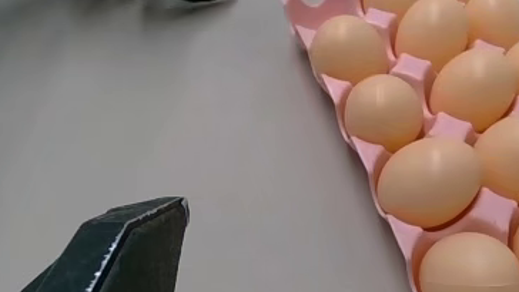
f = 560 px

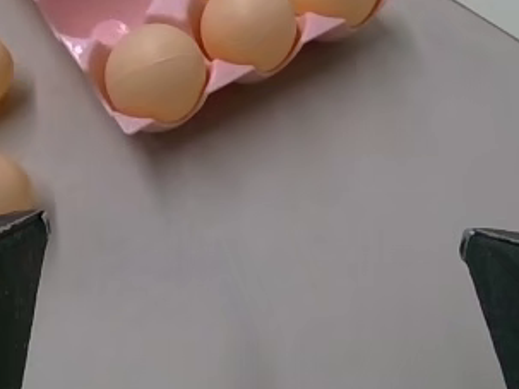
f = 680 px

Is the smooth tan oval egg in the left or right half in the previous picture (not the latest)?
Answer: right
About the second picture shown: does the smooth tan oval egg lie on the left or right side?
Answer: left
